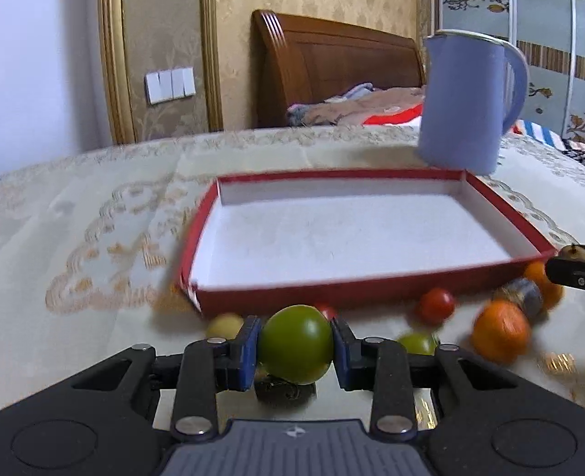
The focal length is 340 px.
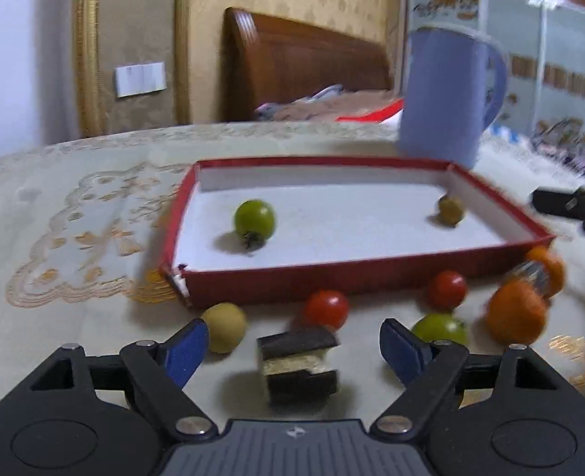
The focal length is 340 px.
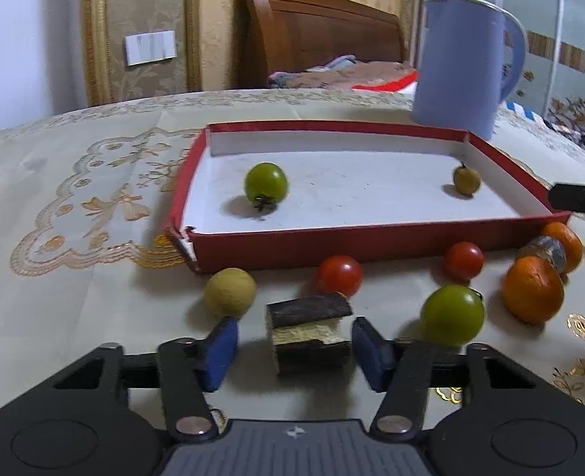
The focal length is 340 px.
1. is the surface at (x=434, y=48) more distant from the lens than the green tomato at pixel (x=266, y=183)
Yes.
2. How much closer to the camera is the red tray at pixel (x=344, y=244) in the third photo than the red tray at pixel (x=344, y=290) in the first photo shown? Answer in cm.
3.2
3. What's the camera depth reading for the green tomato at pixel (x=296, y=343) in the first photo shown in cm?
12.9
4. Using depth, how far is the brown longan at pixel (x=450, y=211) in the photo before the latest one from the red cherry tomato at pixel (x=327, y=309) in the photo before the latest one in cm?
19.6
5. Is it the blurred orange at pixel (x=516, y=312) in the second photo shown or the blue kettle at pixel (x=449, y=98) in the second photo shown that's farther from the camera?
blue kettle
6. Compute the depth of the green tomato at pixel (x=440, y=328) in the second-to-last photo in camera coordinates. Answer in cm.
16.2
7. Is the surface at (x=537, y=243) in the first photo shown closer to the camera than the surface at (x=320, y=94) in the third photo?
Yes.
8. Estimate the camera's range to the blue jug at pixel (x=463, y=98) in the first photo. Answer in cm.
46.0
